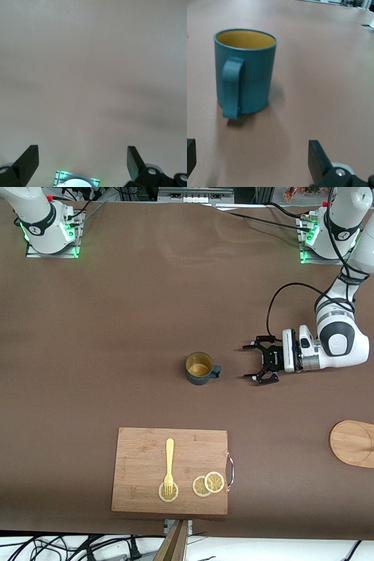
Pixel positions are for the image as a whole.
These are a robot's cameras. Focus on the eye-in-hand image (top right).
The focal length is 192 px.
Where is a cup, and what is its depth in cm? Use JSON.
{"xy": [245, 72], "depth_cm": 21.7}
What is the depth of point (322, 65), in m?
0.419
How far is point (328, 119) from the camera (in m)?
0.262
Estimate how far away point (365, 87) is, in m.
0.352
